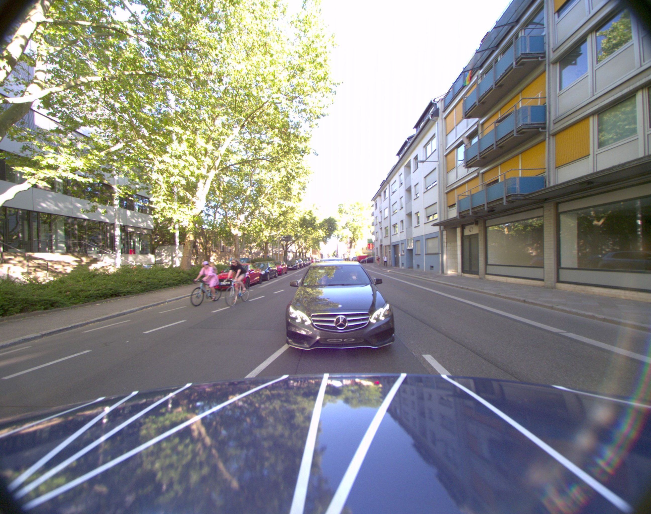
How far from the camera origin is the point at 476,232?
13741mm

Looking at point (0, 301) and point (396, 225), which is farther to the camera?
point (396, 225)

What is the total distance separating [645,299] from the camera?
637cm

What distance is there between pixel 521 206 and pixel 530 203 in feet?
1.88

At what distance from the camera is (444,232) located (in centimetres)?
1713

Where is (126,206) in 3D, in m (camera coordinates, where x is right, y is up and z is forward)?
(-21.54, 5.65, 24.56)

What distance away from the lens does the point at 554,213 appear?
8.82 metres

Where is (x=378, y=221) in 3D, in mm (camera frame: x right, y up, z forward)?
(9223, 6731, 40493)

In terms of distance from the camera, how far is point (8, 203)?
658cm

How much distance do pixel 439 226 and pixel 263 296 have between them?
520 inches

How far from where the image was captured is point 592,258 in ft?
41.8

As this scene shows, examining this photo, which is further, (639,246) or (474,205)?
(639,246)

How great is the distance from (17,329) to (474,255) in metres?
18.9

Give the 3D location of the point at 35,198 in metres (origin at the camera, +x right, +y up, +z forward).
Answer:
(-21.31, 4.47, 16.70)

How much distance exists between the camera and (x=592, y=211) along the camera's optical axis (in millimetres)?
7676

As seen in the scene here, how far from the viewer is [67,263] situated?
1434 centimetres

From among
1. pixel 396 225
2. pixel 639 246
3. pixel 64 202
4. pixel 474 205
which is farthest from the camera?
pixel 396 225

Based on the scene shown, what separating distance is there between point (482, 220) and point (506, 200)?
375cm

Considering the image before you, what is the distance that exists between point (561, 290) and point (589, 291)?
35.2 inches

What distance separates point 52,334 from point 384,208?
117 feet

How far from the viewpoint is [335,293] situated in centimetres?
461

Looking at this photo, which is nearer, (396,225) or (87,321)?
(87,321)

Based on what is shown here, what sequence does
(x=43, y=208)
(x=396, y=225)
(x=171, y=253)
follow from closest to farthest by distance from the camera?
(x=43, y=208)
(x=396, y=225)
(x=171, y=253)
